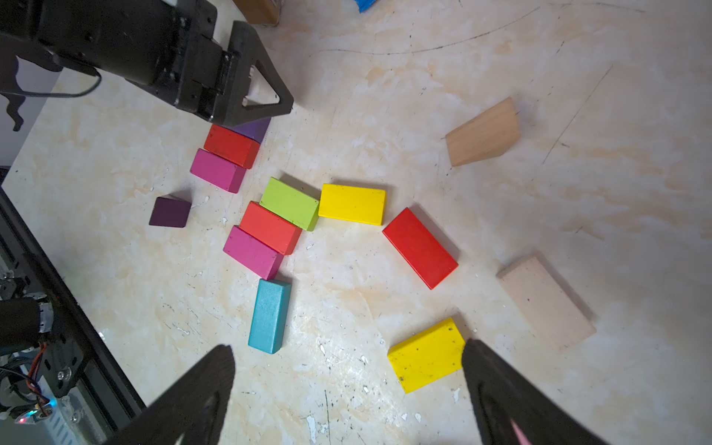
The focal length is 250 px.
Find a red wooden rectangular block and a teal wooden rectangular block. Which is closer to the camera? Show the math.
Red wooden rectangular block: pixel (226, 142), depth ≈ 27.7 cm
Teal wooden rectangular block: pixel (273, 291), depth ≈ 24.3 cm
Comparison: 24.3 < 27.7
Closer to the camera: teal wooden rectangular block
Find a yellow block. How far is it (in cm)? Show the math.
Position in the image: (426, 357)
Edge pixels: (395, 373), (463, 339)
Span in pixels = √((463 − 395)² + (373 − 339)²) = 76 px
Real span ≈ 6.1 cm
Depth = focal length × real span ÷ span in pixels = 250 × 6.1 ÷ 76 = 20.1 cm
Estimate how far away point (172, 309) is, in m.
0.29
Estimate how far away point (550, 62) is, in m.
0.21
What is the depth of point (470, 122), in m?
0.20
